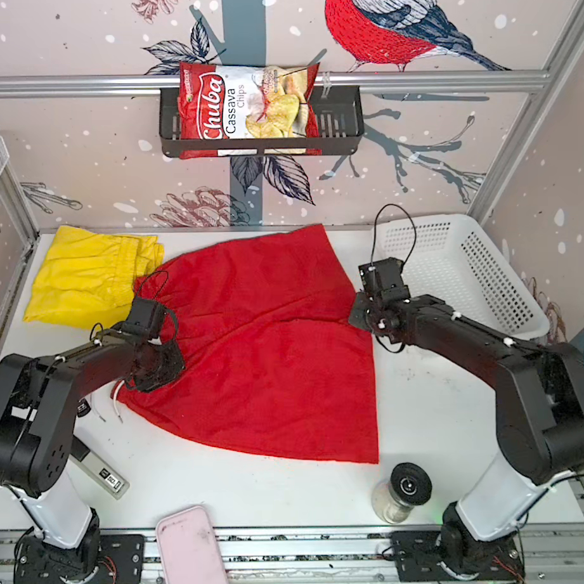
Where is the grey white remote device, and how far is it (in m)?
(94, 467), 0.805 m
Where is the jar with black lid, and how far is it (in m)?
(407, 486), 0.713 m
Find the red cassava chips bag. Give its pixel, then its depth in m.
(228, 109), 0.914 m
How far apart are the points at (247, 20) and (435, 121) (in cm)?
48.8
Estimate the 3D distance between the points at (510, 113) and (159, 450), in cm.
105.0
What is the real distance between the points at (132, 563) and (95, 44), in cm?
95.2
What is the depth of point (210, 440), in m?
0.87
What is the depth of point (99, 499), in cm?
81.7
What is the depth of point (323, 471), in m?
0.85
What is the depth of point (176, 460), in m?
0.85
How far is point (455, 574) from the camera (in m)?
0.71
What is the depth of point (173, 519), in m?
0.76
